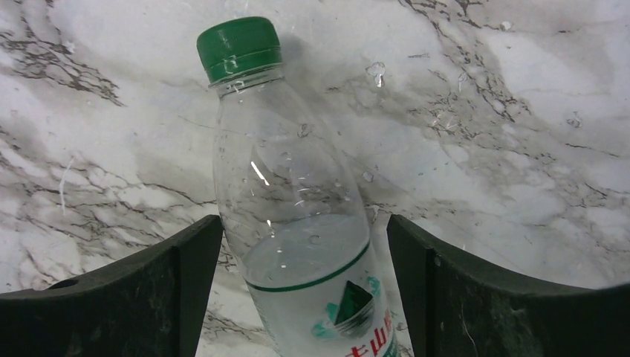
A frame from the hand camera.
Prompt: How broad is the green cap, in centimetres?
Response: 1.9 centimetres.

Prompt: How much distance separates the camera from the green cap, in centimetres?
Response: 12.2 centimetres.

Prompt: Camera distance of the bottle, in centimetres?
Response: 13.1 centimetres.

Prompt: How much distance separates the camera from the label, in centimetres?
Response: 13.0 centimetres.

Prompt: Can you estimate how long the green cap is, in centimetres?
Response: 3.2 centimetres.

